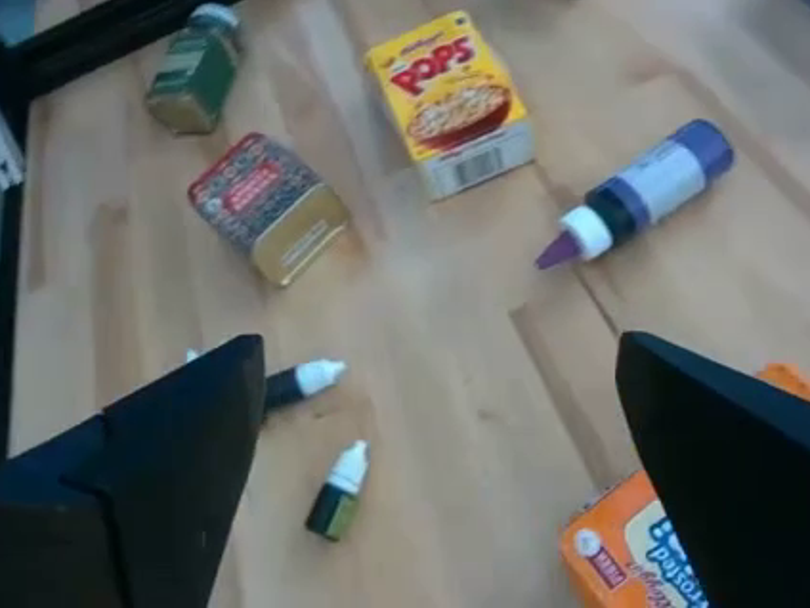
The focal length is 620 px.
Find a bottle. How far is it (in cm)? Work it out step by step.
Pixel: (682, 165)
Opposite edges: (538, 265), (722, 138)
Apparent span = √((722 − 538)² + (265 − 138)²) = 224 px
Physical span ≈ 11.8 cm
Distance from the camera = focal length × physical span / apparent span = 620 × 11.8 / 224 = 32.7 cm
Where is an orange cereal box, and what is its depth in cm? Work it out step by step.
Pixel: (453, 104)
Opposite edges: (397, 129), (509, 78)
Apparent span = √((509 − 397)² + (129 − 78)²) = 123 px
Physical span ≈ 7.4 cm
Distance from the camera = focal length × physical span / apparent span = 620 × 7.4 / 123 = 37.3 cm
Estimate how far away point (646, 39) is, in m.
0.418
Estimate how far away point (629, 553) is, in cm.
23.7
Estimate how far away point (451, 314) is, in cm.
35.1
